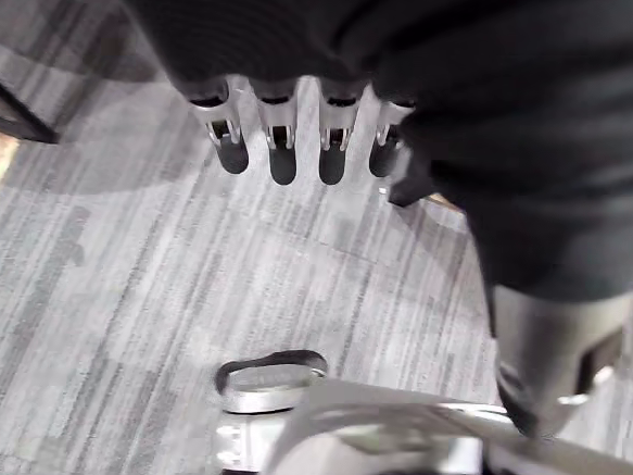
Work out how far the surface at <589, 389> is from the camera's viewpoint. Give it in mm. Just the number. 75
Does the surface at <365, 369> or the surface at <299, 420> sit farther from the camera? surface at <365, 369>
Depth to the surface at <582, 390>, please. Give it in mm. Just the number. 75
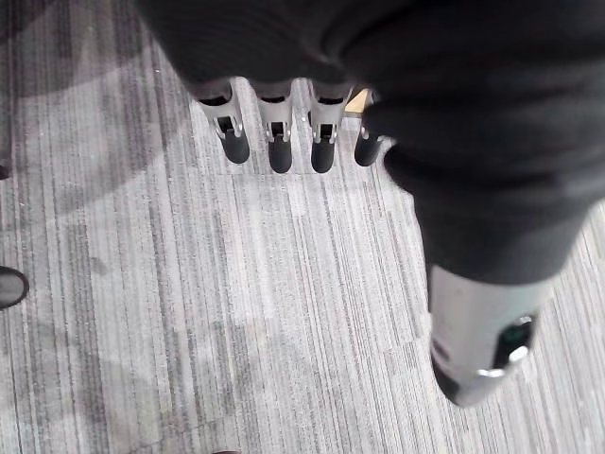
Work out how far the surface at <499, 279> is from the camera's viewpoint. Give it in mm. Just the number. 67
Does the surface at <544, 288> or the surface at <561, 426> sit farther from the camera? surface at <561, 426>
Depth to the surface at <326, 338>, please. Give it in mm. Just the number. 630
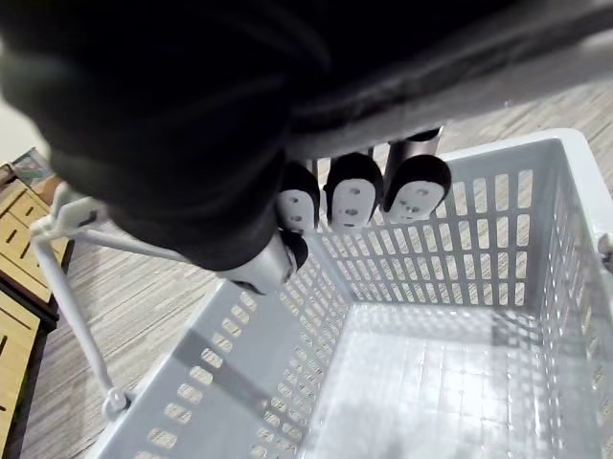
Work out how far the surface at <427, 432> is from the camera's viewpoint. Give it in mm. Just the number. 273
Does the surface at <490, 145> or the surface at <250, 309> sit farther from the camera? surface at <250, 309>
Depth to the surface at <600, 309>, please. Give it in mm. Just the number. 116
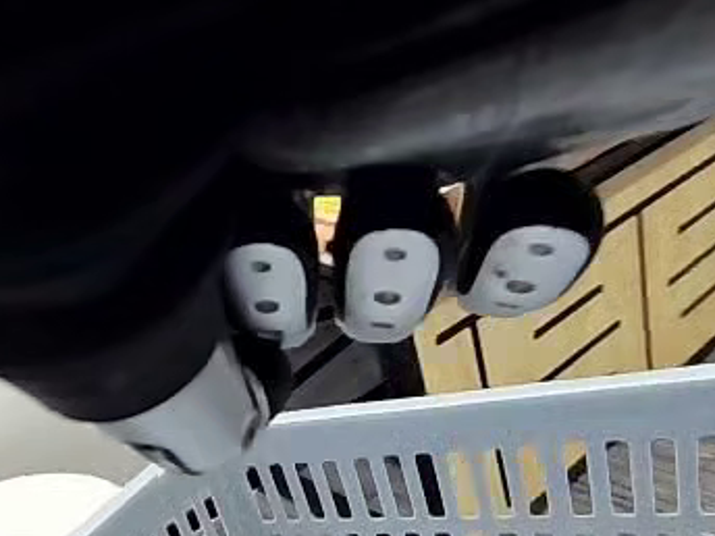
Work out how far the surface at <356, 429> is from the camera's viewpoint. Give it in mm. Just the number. 273
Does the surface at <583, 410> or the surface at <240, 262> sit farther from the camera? surface at <583, 410>
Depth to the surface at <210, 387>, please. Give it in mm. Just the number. 84
